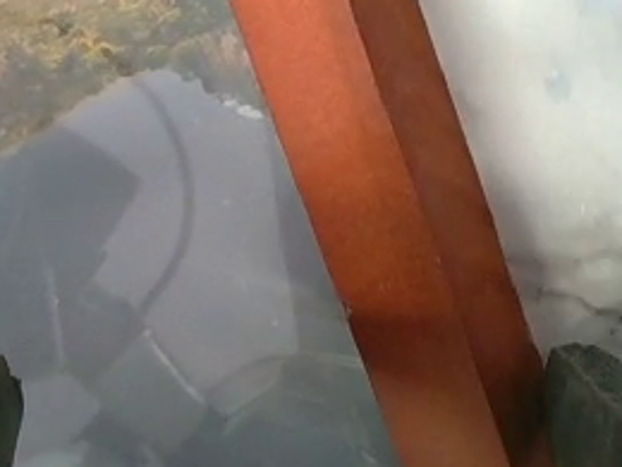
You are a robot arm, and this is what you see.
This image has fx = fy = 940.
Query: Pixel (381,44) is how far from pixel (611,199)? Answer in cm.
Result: That's roughly 4.1cm.
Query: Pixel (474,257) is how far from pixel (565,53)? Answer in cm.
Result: That's roughly 3.3cm.
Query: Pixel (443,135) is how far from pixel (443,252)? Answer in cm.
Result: That's roughly 1.9cm.
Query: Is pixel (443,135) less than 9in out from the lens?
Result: yes
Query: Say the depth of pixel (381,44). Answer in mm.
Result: The depth is 139mm.
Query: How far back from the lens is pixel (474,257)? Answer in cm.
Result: Around 14.5cm.
